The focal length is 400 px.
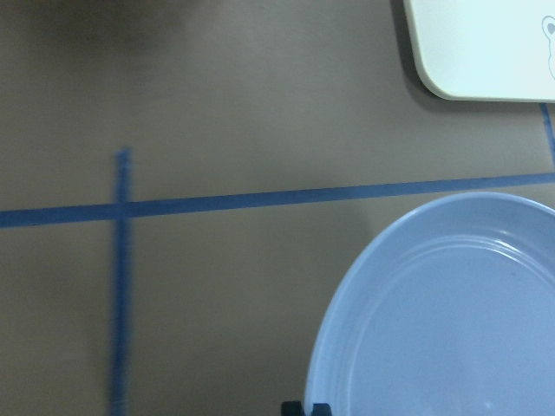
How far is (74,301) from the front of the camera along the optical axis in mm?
236

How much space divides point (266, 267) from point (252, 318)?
35 millimetres

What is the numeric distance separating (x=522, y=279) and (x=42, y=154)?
0.290m

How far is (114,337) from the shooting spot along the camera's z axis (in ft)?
0.782

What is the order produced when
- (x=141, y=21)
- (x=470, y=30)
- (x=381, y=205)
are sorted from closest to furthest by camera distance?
(x=141, y=21) → (x=381, y=205) → (x=470, y=30)

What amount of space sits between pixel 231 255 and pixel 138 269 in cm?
5.9

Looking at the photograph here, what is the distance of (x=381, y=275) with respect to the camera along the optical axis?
0.193m

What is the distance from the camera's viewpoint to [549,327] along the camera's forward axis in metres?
0.223

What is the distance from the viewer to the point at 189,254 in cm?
26.3

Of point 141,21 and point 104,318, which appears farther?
point 141,21

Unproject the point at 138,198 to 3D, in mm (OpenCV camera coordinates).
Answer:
(-89, -8, 258)

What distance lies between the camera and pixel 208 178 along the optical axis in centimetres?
27.6

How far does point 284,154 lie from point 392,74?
5.10 inches

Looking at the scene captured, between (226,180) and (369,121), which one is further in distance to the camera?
(369,121)

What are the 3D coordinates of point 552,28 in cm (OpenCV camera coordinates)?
(29.6, -19.7, 43.1)

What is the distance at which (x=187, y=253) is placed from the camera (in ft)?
0.860

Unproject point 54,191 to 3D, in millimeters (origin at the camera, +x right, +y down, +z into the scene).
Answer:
(-135, -11, 243)

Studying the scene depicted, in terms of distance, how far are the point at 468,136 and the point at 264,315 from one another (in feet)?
0.809

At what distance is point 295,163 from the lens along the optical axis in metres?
0.300

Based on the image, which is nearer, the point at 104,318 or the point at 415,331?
the point at 415,331

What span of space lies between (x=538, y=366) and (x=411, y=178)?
16.4 cm

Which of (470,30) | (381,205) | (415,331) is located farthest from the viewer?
(470,30)

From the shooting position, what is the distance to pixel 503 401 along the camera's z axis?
0.210 meters
